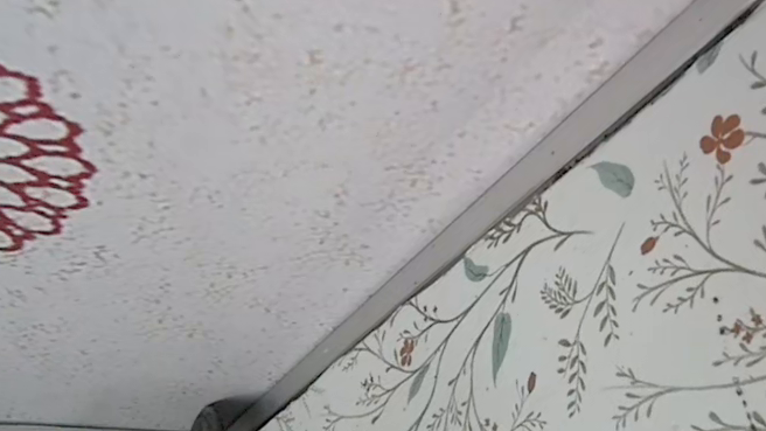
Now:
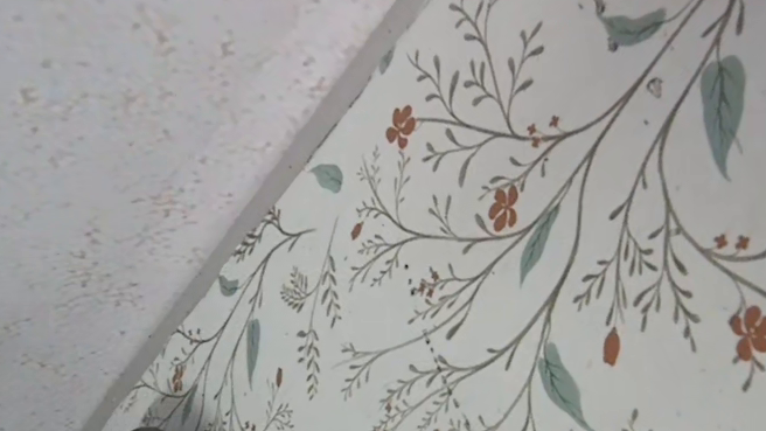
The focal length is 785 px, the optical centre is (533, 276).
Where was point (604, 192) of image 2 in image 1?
out of view
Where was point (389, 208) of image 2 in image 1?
[697, 229]
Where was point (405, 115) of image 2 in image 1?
[730, 125]
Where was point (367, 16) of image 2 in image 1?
[673, 0]
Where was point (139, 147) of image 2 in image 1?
[405, 116]
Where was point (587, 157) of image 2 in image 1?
out of view
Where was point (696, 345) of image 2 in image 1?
out of view
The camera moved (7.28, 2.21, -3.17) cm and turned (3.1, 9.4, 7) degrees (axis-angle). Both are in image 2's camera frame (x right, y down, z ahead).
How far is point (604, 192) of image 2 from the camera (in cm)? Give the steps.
In image 1: out of view, so can't triangulate
Estimated depth ≈ 25.1 cm
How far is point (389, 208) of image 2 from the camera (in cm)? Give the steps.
In image 1: (697, 229)
Lens distortion: small
Without the rotation = (697, 229) rotated by (-3.1, -9.4, -7) degrees = (562, 261)
Parallax in x = 562 - 389 = 173 px
Pixels from centre = 562 - 533 = 29 px
Depth = (focal length · move right - pixels from centre · move ahead) / parallax = (785 · 7.28 - 29 · (-3.17)) / 173 = (5714.8 - (-91.93)) / 173 = 5806.73 / 173 = 33.6 cm
